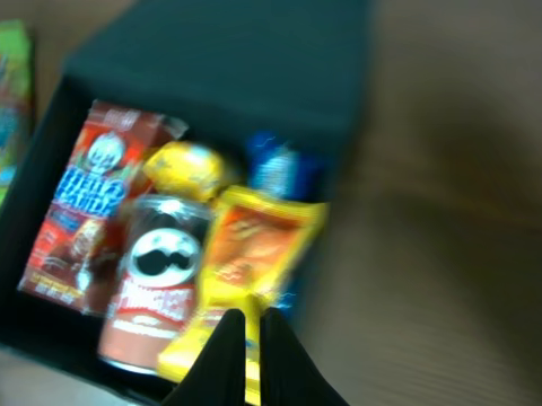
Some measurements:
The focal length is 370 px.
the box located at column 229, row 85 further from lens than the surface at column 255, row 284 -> Yes
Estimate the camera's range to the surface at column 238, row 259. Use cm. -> Looks like 21.4cm.
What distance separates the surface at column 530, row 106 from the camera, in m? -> About 0.317m.
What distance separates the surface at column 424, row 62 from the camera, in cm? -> 33.1cm.
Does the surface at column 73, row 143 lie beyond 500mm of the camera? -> No
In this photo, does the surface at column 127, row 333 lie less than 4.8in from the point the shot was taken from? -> No
